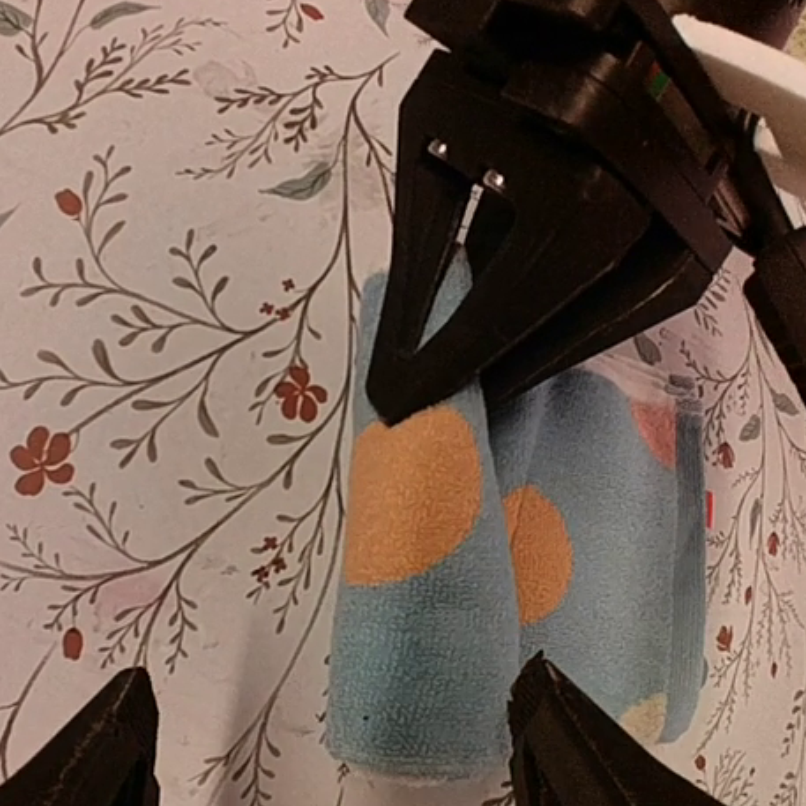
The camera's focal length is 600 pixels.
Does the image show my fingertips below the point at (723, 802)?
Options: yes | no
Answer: no
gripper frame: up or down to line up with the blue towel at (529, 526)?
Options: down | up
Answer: down
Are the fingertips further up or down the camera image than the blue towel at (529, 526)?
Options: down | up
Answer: down
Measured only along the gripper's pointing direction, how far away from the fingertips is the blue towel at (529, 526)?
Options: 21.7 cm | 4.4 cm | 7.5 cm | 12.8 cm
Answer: 7.5 cm
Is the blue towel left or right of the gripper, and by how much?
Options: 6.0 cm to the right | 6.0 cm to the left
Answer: 6.0 cm to the right
